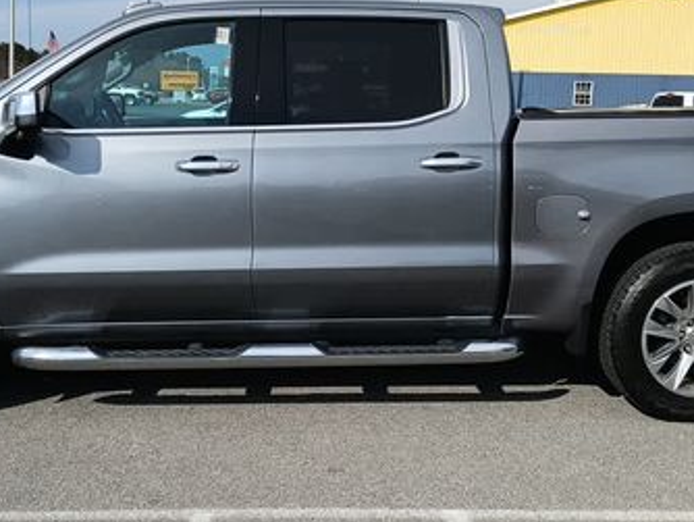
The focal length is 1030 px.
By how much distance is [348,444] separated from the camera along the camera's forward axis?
4.64 metres

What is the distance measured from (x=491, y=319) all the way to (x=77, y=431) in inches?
79.5

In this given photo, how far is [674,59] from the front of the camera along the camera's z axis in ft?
164

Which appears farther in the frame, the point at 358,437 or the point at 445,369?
the point at 445,369

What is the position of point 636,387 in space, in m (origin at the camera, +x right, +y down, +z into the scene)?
(1.38, 0.60, 4.98)

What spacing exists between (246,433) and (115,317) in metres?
0.81

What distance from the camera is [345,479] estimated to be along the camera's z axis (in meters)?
4.24

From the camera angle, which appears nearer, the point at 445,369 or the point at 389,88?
the point at 389,88

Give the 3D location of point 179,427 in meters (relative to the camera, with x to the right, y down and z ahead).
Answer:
(-0.78, 0.78, 4.83)

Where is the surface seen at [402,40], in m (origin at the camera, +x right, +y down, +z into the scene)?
(0.26, -1.06, 4.95)

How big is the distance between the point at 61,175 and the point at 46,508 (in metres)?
1.50

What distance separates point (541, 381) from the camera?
567cm

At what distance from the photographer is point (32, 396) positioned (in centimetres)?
530

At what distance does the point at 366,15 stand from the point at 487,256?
1.29 metres

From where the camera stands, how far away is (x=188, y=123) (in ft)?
15.6

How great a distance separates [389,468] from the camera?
14.3 feet

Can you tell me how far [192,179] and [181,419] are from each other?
45.8 inches

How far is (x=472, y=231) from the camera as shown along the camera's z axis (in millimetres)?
4820

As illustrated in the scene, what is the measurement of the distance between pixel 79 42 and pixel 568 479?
292cm

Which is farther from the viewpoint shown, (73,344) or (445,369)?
(445,369)

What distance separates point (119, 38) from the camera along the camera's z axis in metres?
4.77
